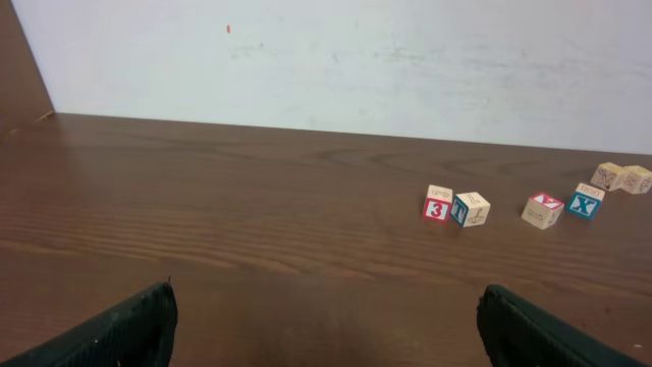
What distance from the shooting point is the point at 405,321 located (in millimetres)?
281

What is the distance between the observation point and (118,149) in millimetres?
520

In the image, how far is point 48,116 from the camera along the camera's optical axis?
0.616 metres

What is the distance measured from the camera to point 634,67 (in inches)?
20.49

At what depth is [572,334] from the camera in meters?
0.065

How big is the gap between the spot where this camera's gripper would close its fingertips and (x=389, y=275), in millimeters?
244

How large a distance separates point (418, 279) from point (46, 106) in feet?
2.349

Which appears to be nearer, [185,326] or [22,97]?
[185,326]

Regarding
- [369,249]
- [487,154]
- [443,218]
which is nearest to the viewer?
[369,249]

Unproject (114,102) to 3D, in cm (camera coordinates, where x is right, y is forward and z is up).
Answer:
(-38.7, 59.3, 14.8)

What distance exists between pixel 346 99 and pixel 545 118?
34.7 cm

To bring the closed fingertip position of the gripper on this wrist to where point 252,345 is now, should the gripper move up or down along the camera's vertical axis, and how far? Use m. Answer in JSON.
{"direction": "down", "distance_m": 0.092}

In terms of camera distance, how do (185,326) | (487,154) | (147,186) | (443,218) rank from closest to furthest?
(185,326)
(443,218)
(147,186)
(487,154)

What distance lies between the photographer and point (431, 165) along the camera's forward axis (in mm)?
520

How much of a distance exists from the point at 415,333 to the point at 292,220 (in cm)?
18.3

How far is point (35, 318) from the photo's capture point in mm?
267

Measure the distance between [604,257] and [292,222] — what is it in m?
0.349

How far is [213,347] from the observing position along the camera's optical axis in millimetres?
254

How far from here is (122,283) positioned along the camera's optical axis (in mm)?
300

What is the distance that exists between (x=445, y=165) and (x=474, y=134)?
119mm

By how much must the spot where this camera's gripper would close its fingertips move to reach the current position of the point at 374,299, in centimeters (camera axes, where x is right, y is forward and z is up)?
(4.3, 20.4, -7.0)

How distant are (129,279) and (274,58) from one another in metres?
0.388

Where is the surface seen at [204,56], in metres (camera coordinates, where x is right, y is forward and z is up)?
(-0.205, 0.543, 0.211)

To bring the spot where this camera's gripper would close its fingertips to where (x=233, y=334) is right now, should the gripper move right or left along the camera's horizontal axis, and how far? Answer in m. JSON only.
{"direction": "left", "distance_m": 0.075}

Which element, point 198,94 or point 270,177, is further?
point 198,94

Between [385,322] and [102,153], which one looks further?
[102,153]

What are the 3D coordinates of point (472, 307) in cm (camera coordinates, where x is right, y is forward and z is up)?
(13.0, 29.7, -11.1)
